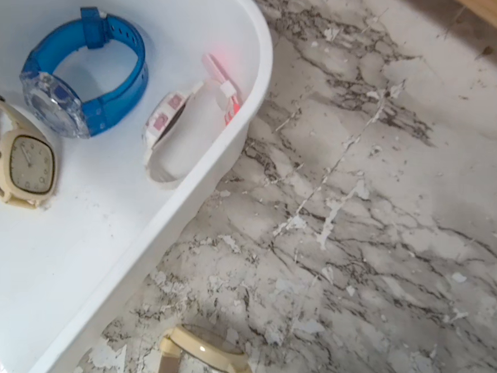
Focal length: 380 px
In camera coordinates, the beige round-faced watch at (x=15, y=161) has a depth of 195 millimetres.
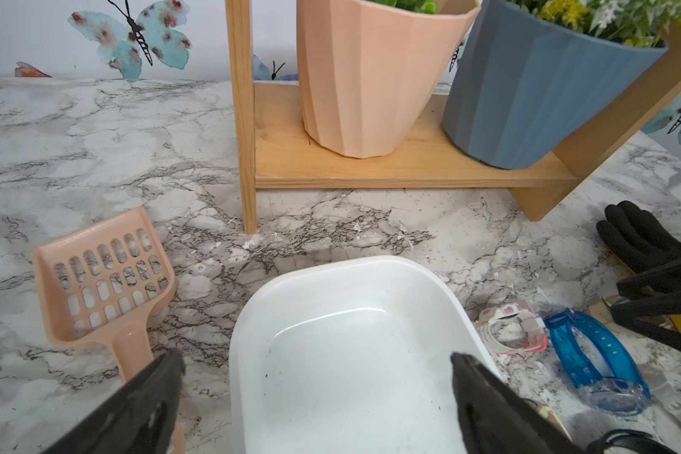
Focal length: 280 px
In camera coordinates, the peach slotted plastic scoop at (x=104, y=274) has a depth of 248 millimetres.
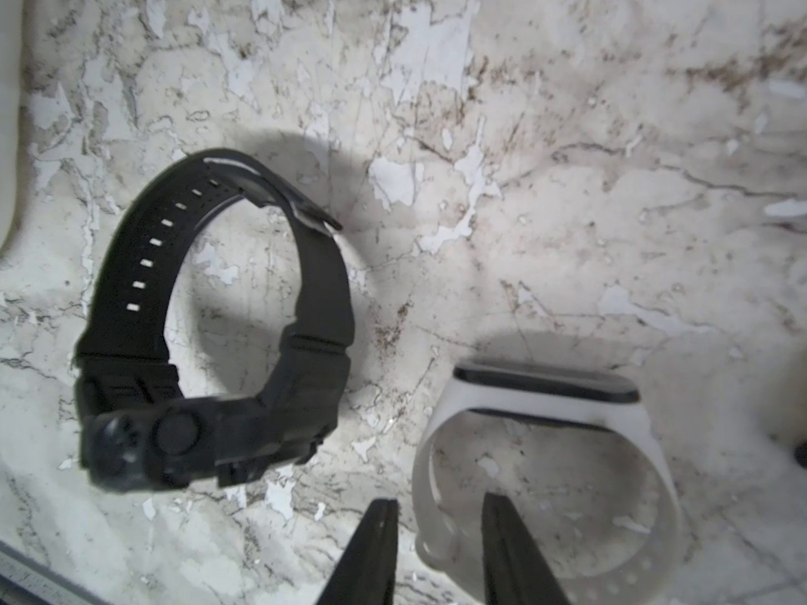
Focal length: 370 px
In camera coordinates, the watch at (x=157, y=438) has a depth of 75 millimetres.
